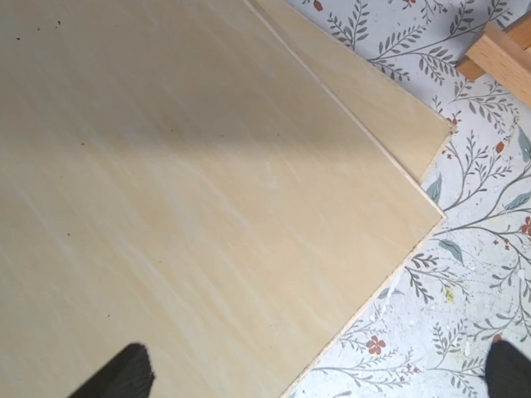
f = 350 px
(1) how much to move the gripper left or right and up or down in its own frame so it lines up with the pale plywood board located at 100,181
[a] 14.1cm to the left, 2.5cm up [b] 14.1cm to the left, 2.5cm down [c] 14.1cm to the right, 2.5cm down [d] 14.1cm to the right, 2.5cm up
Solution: b
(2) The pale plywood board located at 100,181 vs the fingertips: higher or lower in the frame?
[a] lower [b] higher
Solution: b
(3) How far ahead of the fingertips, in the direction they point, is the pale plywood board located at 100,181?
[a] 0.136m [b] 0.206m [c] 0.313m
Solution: a
